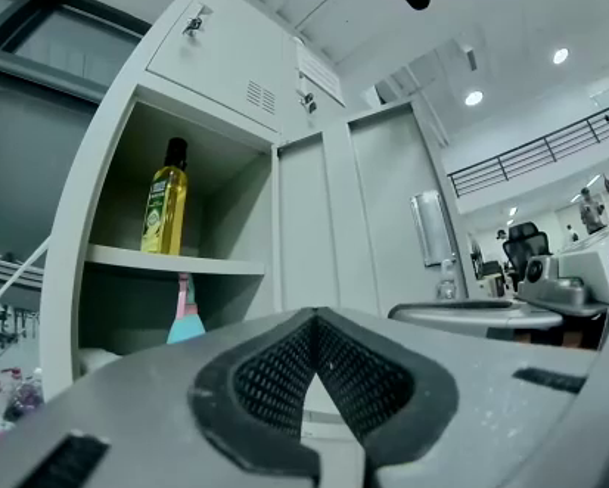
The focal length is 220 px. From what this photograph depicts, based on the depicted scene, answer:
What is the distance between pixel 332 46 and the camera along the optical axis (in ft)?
4.528

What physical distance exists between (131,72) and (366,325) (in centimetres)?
38.4

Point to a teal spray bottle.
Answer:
(183,319)

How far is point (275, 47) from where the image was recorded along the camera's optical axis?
43.8 cm

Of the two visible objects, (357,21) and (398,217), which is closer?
(398,217)

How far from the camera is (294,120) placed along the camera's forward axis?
1.419ft

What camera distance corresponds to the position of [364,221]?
11.04 inches

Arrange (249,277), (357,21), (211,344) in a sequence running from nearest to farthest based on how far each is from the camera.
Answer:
(211,344) < (249,277) < (357,21)

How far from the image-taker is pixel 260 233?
41.1 centimetres

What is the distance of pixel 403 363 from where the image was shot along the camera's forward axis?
0.065 metres

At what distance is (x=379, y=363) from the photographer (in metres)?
0.074

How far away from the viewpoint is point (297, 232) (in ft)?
1.123

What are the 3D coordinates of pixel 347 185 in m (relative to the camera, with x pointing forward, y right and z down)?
(0.300, 0.060, -0.081)

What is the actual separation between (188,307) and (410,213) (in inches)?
13.48

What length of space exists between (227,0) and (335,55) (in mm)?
1577

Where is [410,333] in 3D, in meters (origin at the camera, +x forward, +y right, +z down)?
(0.082, 0.040, 0.036)

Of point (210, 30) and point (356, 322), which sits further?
point (210, 30)

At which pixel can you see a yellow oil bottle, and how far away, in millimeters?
(164, 198), 298 millimeters

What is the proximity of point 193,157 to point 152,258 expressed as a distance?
0.239 metres
